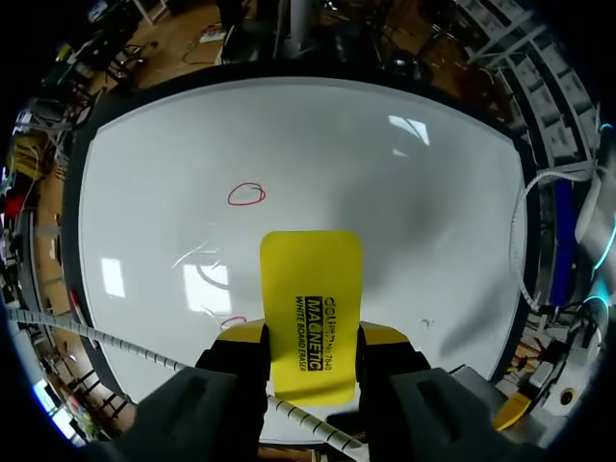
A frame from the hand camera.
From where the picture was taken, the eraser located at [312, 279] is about 3.4 in away.
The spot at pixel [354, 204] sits 8.4 in from the camera.
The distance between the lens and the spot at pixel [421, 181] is 8.6 in.
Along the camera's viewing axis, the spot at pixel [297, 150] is 8.1 in out.
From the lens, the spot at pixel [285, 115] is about 8.0 in away.
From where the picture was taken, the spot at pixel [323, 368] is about 3.4 in away.
